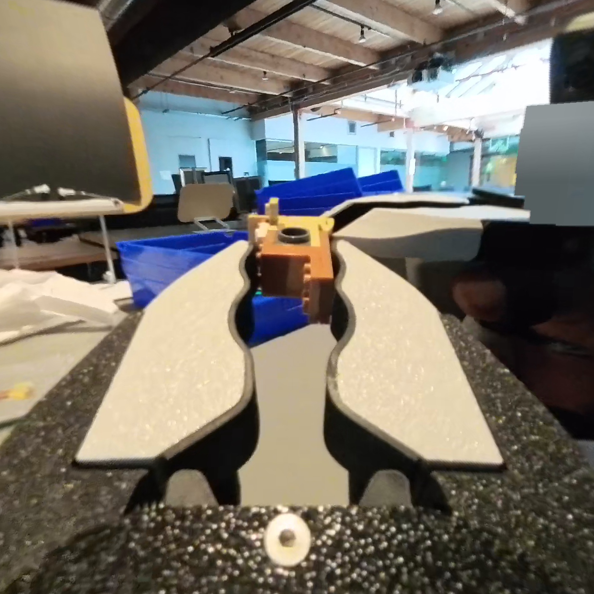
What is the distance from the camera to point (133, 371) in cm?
7.8

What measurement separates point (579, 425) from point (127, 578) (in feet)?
0.780

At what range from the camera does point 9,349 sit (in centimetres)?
44.8

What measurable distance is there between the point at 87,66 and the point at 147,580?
91.2cm

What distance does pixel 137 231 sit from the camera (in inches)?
92.07

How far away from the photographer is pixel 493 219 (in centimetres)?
14.5

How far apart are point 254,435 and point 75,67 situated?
0.884 meters

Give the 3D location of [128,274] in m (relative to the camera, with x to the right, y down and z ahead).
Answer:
(-0.262, -0.038, 0.592)

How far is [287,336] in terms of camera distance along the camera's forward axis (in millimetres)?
469

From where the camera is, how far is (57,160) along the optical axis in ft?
2.193

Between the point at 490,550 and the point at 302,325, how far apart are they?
1.519 feet

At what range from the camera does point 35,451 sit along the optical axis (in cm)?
6.4

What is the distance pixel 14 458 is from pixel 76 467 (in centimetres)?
1.0

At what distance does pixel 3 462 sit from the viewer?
0.204 feet

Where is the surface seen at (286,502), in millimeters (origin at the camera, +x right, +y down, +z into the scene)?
(-6, 114, 221)

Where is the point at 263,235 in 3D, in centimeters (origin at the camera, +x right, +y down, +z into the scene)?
(-1.2, -2.2, 13.6)

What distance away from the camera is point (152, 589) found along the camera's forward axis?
4.6 centimetres
